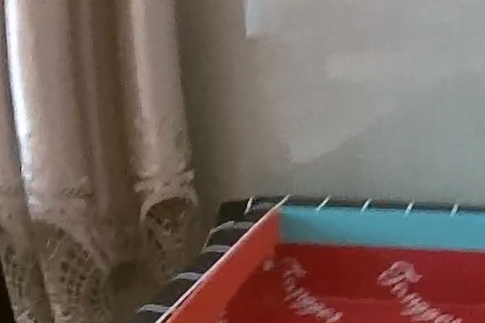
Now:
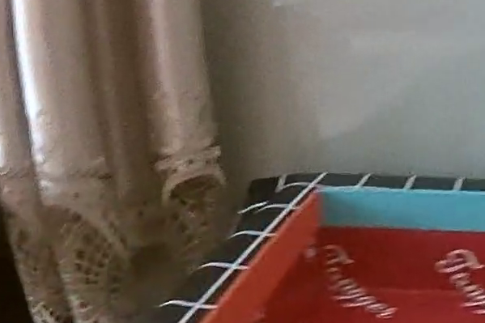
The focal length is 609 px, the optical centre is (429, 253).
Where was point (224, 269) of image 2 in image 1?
[193, 281]
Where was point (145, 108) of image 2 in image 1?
[126, 131]
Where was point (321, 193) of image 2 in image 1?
[280, 212]
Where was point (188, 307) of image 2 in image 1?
[159, 312]
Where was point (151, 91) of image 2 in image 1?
[131, 116]
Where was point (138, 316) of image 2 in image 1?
out of view
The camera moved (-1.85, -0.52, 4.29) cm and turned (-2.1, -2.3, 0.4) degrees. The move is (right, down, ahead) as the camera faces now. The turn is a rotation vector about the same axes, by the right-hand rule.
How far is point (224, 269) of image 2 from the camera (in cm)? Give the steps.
Same point in image 1: (193, 281)
Lens distortion: too large to triangulate
Depth by eye ≈ 35.5 cm
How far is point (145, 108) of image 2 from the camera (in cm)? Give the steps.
Same point in image 1: (126, 131)
Lens distortion: too large to triangulate
Depth by eye ≈ 49.1 cm
